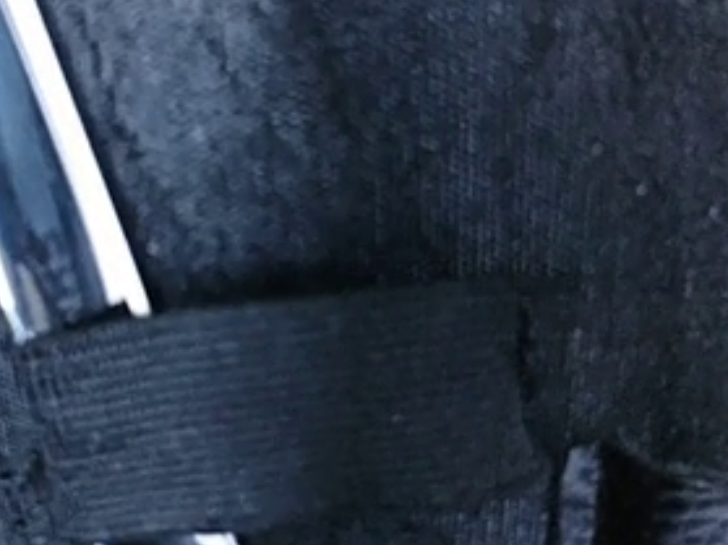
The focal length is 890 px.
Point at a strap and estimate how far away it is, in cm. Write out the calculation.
Position in the image: (251, 418)
Endpoints: (49, 439), (521, 388)
Size in the image = sqrt((521 - 49)**2 + (439 - 388)**2) = 475 px
Real size ~ 3.7 cm
Depth = focal length * real size / size in the image = 890 * 3.7 / 475 = 6.9 cm
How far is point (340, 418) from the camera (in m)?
0.066
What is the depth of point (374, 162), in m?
0.063
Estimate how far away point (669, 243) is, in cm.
6.5
